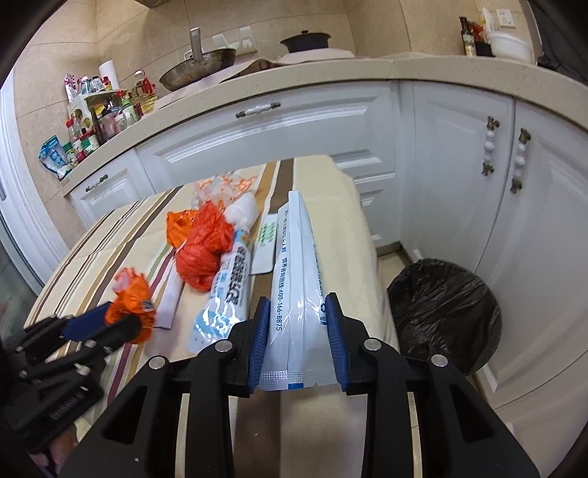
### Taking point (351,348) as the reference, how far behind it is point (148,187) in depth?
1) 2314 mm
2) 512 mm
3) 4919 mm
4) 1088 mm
2

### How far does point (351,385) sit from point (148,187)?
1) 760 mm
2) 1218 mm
1

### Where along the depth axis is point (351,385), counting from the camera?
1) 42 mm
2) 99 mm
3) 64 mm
3

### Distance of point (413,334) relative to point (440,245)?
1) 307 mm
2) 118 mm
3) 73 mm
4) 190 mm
1

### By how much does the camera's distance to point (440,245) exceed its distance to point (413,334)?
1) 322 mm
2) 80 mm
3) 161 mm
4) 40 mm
3

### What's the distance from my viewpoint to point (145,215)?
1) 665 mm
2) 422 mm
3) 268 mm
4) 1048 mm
2

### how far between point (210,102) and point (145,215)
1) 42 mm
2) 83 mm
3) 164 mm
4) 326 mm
4

